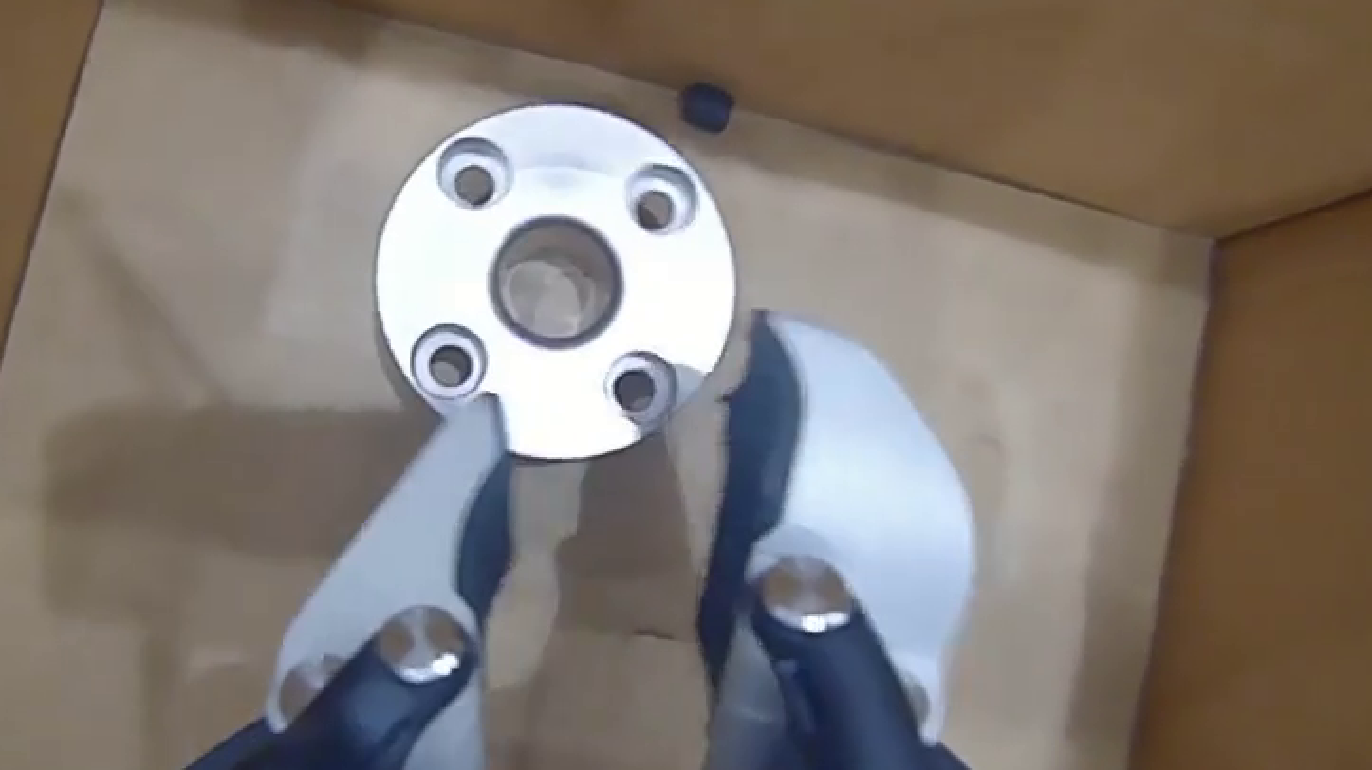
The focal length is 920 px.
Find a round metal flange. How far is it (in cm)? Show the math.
Location: (553, 268)
Endpoints: (403, 184), (710, 369)
Span in pixels = sqrt((710 - 403)**2 + (369 - 184)**2) = 358 px
Physical span ~ 5.6 cm
Depth = focal length * physical span / span in pixels = 920 * 5.6 / 358 = 14.4 cm
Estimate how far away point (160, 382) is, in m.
0.157
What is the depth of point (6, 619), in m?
0.154
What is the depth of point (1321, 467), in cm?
15.6
